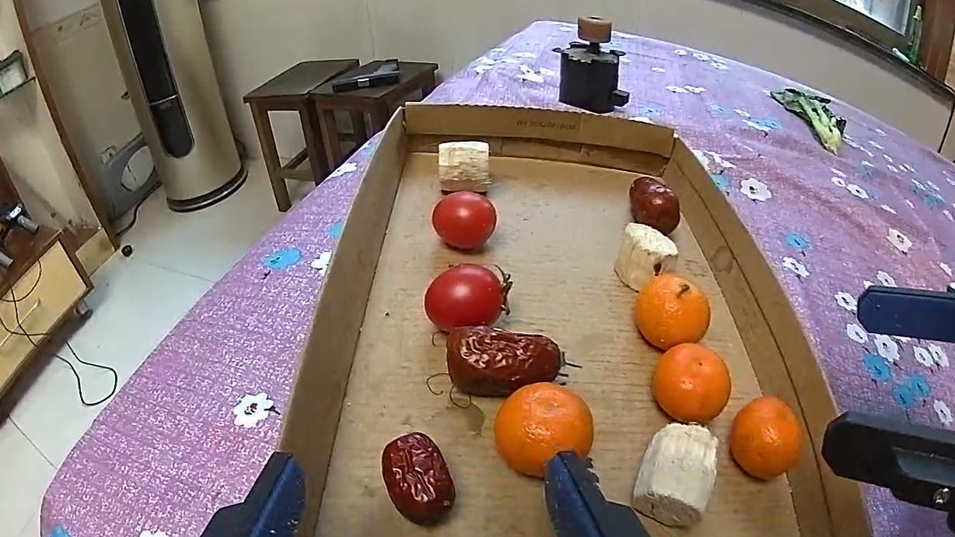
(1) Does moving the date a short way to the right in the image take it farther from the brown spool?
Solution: no
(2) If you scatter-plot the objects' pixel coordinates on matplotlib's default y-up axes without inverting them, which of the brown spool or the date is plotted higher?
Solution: the date
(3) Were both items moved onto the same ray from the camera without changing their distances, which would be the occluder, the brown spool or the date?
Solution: the date
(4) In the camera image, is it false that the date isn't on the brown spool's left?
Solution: yes
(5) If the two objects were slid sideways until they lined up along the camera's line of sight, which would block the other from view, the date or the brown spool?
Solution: the date
